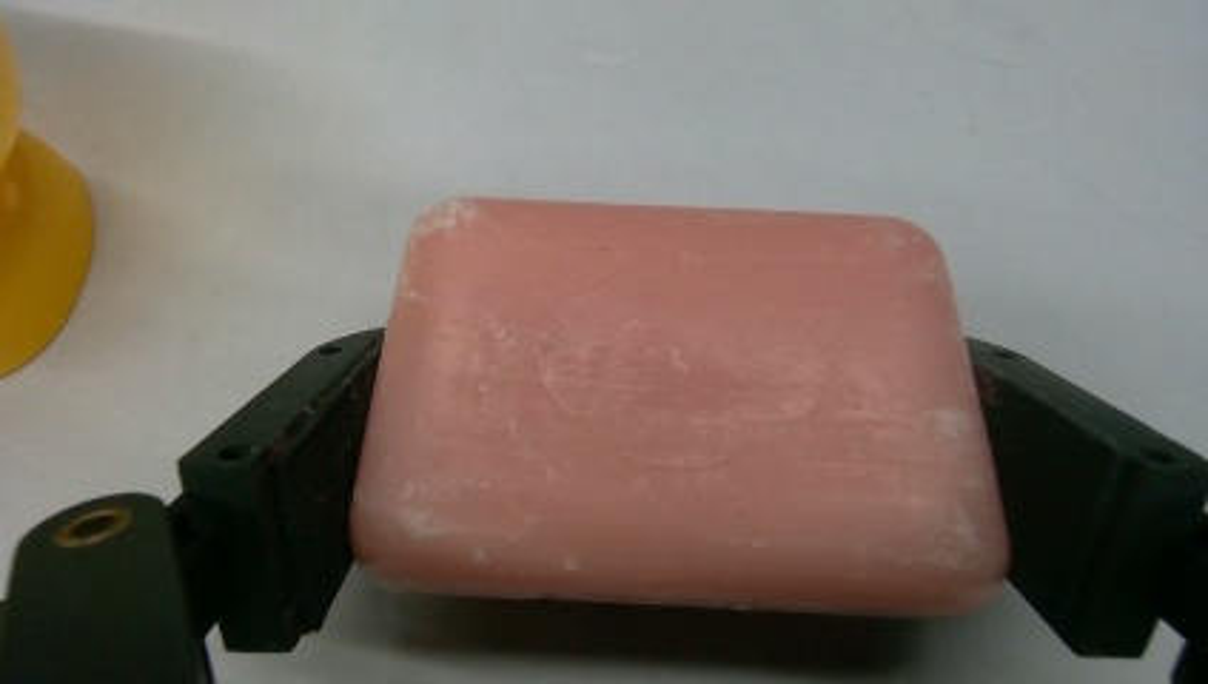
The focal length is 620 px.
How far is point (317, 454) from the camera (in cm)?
6.8
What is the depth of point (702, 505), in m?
0.07
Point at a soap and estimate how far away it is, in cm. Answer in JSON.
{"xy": [676, 428], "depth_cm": 6.9}
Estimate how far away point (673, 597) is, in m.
0.07
